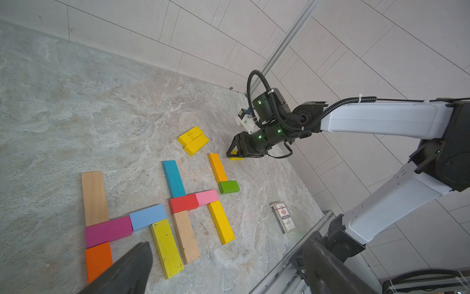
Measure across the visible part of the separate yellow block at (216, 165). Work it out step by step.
Actual span ~ 8.4 cm
Edges: (213, 153), (222, 181)
Span in the image = sqrt((222 - 213)**2 + (181 - 153)**2) = 29 px
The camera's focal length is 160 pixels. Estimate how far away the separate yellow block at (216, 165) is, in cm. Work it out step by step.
Distance = focal length * actual span / span in the image = 160 * 8.4 / 29 = 46.3 cm
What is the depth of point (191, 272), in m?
0.302
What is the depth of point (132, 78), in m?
0.496
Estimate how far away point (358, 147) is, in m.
0.658
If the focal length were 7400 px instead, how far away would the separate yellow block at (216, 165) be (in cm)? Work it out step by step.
Distance = focal length * actual span / span in the image = 7400 * 8.4 / 29 = 2143.4 cm
